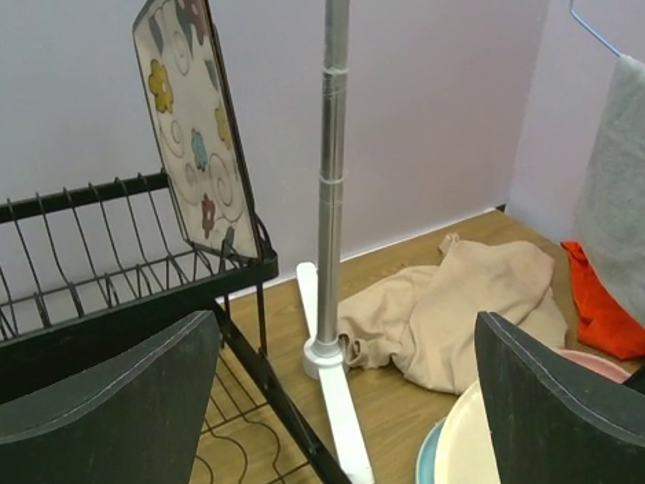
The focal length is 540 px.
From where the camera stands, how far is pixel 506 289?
0.731 m

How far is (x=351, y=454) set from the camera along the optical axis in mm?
529

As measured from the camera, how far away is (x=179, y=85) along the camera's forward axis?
470 millimetres

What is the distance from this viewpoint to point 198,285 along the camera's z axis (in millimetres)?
398

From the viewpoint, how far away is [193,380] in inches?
5.15

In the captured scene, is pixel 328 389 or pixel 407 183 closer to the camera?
pixel 328 389

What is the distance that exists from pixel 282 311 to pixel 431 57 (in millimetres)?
420

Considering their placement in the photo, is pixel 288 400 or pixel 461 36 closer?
pixel 288 400

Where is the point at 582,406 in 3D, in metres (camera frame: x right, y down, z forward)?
(0.040, 0.025, 0.079)

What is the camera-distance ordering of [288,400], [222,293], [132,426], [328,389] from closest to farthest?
[132,426]
[222,293]
[288,400]
[328,389]

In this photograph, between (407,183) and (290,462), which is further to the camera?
(407,183)

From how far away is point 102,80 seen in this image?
58.0 cm

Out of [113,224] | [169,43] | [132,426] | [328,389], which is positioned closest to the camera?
[132,426]

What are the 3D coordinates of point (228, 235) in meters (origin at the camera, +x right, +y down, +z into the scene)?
(-0.075, -0.005, 0.449)

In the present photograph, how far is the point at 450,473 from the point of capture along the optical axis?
0.504 m

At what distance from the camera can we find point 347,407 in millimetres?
579

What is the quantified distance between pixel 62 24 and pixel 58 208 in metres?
0.178

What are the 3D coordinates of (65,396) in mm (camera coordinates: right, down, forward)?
(-42, 26, 91)

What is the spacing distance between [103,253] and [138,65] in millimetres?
225

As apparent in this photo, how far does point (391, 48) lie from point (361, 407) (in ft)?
1.543

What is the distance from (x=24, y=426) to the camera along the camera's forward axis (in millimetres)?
77

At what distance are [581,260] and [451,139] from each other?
11.27 inches

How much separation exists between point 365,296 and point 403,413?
0.195 metres
